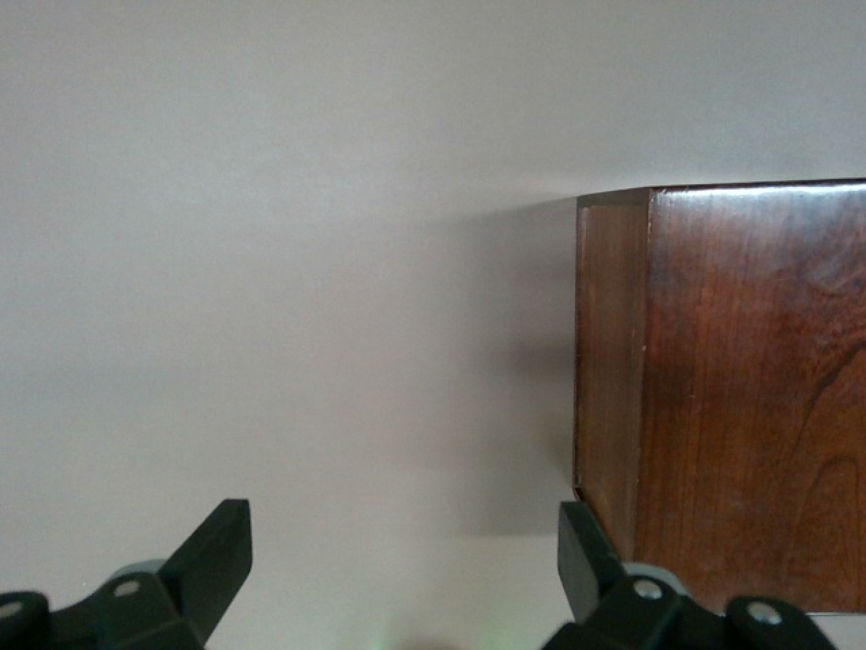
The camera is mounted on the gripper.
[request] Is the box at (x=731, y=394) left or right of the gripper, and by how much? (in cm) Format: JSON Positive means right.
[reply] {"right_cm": 22.9}
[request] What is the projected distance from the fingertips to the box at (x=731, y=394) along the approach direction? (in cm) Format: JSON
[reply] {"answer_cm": 22.4}
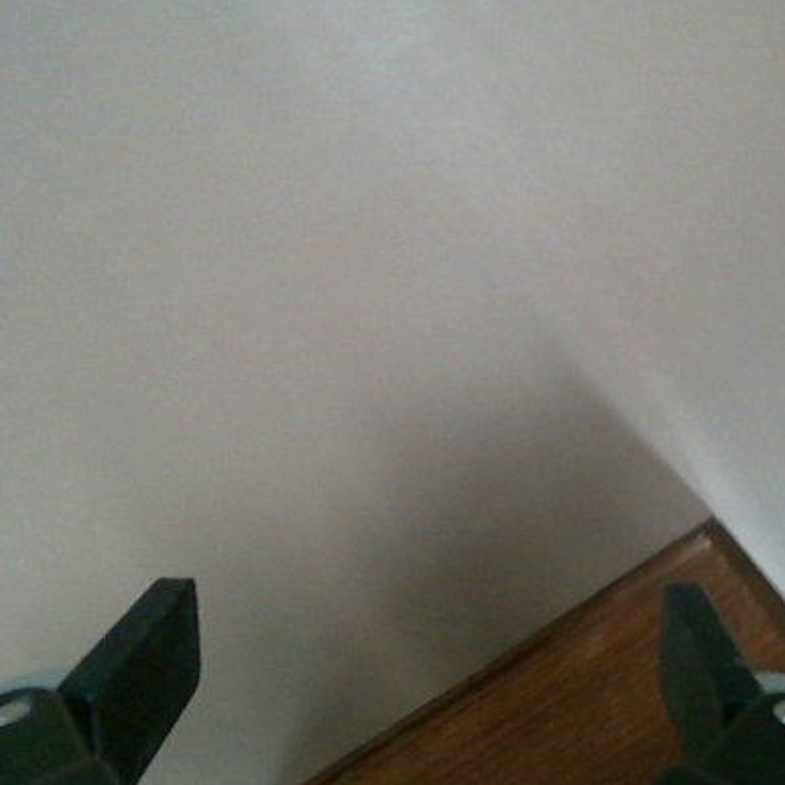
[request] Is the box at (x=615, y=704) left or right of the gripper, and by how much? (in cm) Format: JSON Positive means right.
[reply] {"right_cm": 7.6}
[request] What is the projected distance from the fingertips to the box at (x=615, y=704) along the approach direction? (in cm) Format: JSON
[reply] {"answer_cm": 20.5}
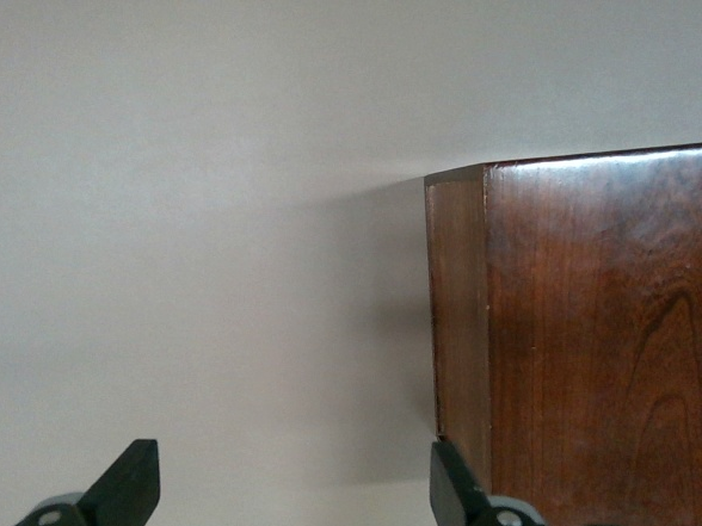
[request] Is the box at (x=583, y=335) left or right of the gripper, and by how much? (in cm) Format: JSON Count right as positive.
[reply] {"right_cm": 22.4}
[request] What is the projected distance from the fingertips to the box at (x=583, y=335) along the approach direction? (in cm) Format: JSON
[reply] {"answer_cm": 21.7}
